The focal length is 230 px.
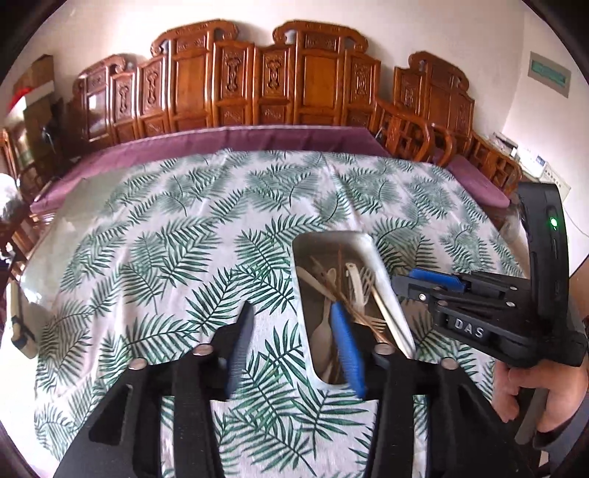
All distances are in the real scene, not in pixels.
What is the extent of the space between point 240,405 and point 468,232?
23.28 inches

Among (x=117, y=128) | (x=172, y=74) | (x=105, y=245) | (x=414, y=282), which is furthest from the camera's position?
(x=117, y=128)

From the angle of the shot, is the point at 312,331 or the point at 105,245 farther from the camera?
the point at 105,245

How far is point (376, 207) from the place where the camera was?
1.517ft

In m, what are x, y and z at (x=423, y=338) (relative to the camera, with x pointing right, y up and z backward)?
(0.188, -0.128, -0.274)

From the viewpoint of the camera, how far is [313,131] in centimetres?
101.9

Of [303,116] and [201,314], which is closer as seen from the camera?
[201,314]

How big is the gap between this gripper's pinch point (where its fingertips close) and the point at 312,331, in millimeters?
152

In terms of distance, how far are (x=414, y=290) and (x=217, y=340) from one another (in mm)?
153

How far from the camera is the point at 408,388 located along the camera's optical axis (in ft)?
0.201

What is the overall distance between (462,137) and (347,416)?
174.4 centimetres

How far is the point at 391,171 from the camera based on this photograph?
58.4cm

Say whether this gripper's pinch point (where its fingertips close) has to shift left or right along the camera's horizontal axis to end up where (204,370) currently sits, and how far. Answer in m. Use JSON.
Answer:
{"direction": "left", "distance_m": 0.036}

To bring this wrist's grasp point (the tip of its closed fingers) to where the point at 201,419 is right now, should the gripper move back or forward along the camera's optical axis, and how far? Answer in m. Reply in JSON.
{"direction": "back", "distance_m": 0.079}

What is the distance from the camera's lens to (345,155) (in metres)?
0.616

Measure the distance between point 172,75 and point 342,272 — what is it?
133.0 centimetres

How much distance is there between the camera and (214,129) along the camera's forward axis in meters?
1.003

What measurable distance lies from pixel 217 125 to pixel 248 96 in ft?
0.770

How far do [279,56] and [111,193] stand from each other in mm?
1033

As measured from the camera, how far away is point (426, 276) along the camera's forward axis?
0.629ft

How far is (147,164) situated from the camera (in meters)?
0.549

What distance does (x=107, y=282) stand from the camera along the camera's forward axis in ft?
0.954

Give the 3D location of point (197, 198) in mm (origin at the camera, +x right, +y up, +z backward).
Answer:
(-205, 111, -443)

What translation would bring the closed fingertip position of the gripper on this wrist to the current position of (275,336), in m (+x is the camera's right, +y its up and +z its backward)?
(-0.023, -0.074, -0.141)

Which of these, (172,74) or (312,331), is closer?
(312,331)

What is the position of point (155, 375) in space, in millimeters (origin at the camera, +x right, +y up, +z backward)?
(-58, -52, -71)

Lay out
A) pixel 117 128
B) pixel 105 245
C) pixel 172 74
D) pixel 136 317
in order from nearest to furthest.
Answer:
pixel 136 317
pixel 105 245
pixel 172 74
pixel 117 128
